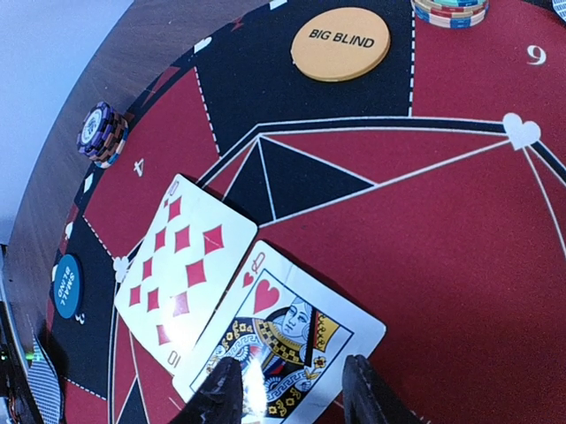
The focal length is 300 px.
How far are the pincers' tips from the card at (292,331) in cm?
1.6 cm.

